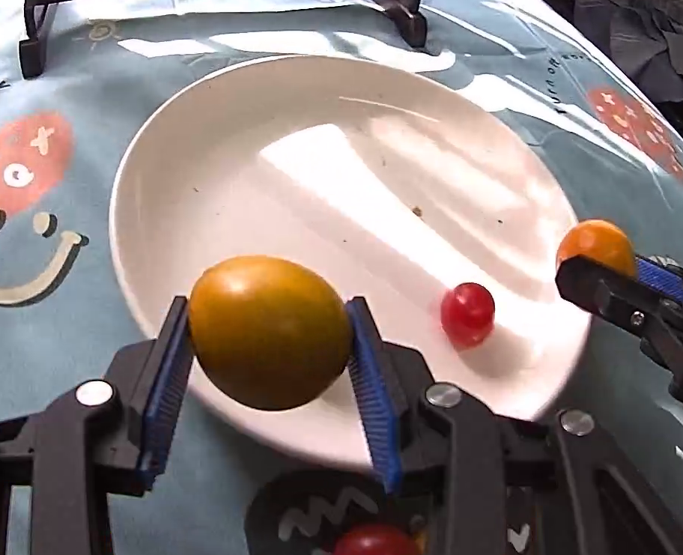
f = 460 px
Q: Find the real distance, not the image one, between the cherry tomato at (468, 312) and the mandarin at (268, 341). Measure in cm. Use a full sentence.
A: Going straight from the cherry tomato at (468, 312) to the mandarin at (268, 341) covers 13.1 centimeters.
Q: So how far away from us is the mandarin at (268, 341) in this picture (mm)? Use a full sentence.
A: The mandarin at (268, 341) has a depth from the camera of 100 millimeters.
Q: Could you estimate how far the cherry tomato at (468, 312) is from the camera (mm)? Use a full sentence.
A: From the lens, the cherry tomato at (468, 312) is about 208 millimeters away.
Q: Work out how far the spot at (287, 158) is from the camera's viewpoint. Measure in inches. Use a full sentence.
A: The camera is separated from the spot at (287, 158) by 10.4 inches.
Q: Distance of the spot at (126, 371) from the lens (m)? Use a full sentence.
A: From the lens, the spot at (126, 371) is about 0.084 meters away.
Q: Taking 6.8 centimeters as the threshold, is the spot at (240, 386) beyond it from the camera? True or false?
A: True.
